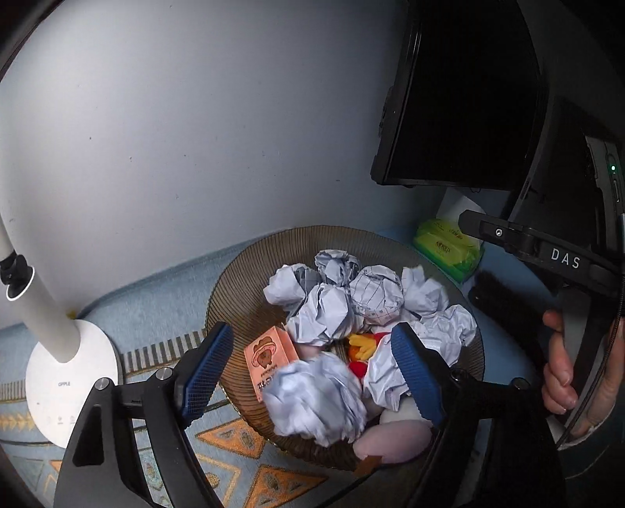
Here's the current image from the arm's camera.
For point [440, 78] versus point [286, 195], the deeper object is point [286, 195].
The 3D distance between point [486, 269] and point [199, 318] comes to 54.1 cm.
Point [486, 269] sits 41.9 cm from the camera.
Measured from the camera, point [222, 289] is 20.8 cm away.
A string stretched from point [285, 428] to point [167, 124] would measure 26.0 cm.
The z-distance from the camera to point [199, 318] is 25.2 cm.
